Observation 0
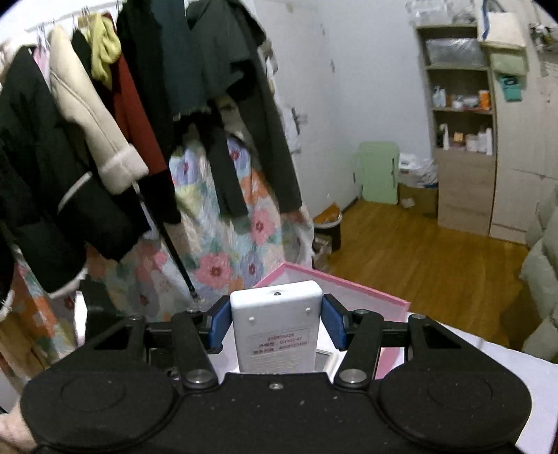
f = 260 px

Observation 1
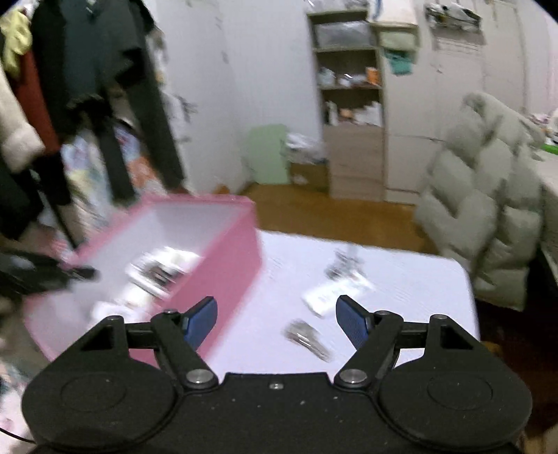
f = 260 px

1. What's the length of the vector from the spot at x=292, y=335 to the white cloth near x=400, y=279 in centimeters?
16.2 centimetres.
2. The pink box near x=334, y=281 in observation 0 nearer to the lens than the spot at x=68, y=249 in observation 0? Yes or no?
Yes.
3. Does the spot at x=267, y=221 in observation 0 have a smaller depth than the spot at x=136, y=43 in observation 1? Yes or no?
No.
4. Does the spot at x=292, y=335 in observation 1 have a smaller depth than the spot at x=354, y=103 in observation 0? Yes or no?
Yes.
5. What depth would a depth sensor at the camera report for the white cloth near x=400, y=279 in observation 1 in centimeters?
31.4 centimetres.
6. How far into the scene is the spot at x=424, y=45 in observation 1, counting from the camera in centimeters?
110.3 centimetres.
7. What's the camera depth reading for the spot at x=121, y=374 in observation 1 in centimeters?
5.1 centimetres.
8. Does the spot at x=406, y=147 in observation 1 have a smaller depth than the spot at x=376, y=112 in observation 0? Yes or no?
Yes.
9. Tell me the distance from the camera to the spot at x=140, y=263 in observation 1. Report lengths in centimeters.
36.8 centimetres.
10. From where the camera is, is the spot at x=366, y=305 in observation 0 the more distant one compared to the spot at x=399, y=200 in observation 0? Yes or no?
No.
